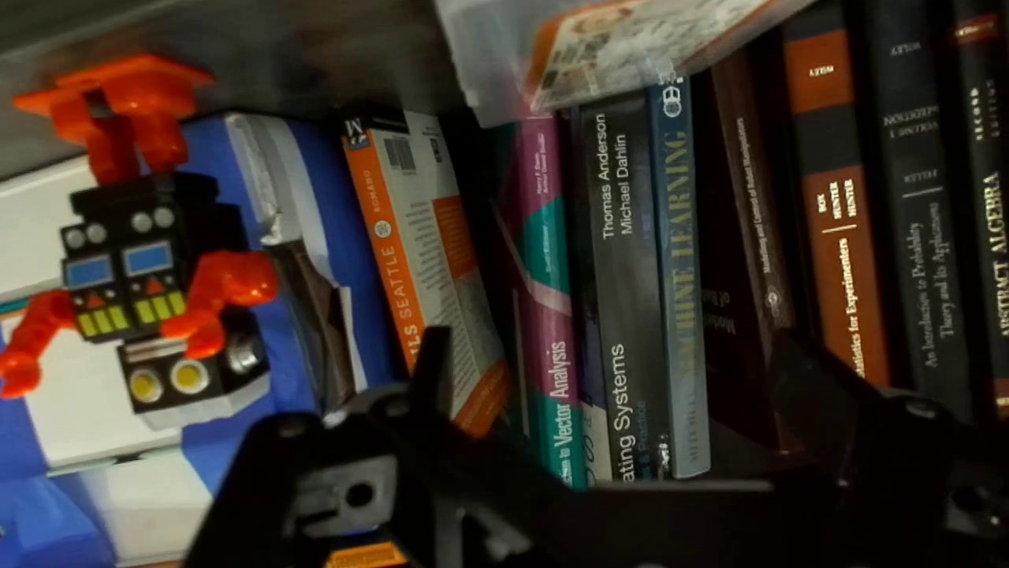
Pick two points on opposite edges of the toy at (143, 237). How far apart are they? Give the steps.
Physical size ~ 9.4 cm
Endpoints: (133, 410), (154, 57)
Size in pixels = sqrt((154 - 133)**2 + (410 - 57)**2) = 354 px
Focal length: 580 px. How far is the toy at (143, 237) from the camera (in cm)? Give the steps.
Distance from the camera = focal length * physical size / size in pixels = 580 * 9.4 / 354 = 15.4 cm
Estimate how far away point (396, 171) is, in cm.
26.8
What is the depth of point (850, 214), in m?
0.291
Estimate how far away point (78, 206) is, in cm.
15.2
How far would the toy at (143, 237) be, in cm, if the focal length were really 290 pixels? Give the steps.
Distance from the camera = focal length * physical size / size in pixels = 290 * 9.4 / 354 = 7.7 cm
